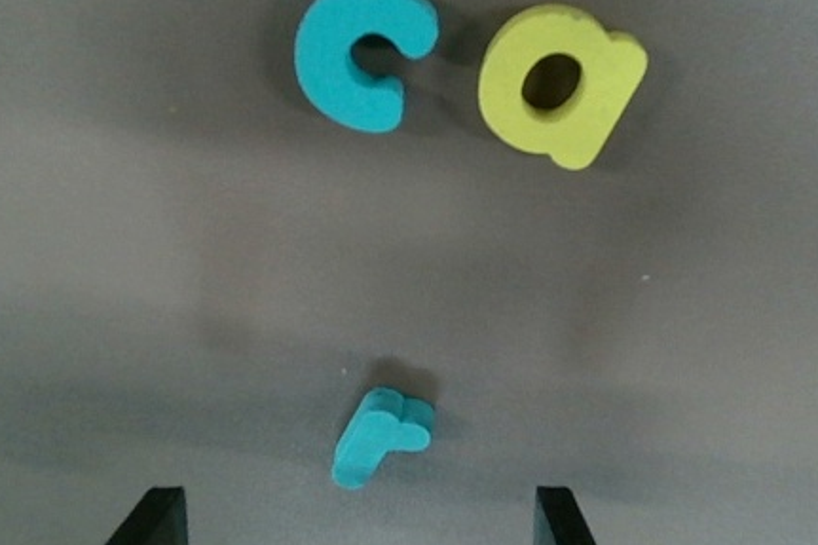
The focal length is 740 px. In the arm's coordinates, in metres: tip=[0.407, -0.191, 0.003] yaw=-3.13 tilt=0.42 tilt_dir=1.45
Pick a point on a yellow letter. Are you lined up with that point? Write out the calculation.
Yellow letter: at (572, 133)
Going straight down, the gripper lands at: (364, 478)
Offset right in the picture ≈ 0.041 m
Offset up in the picture ≈ 0.088 m
Picture right, in the arm's axes = (cos(yaw), sin(yaw)) = (cos(-3.13), sin(-3.13)) = (-1.000, -0.012)
Picture up, in the arm's axes = (-sin(yaw), cos(yaw)) = (0.012, -1.000)
Move = offset right × picture right + offset up × picture up = 0.041 × (-1.000, -0.012) + 0.088 × (0.012, -1.000) = (-0.040, -0.088) m
Target = tip + move = (0.407, -0.191) + (-0.040, -0.088) = (0.367, -0.279) m
Distance to move = √((-0.040)² + (-0.088)²) = 0.097 m
Lined up (within 0.02 m)? 0.097 ≥ 0.02, so no
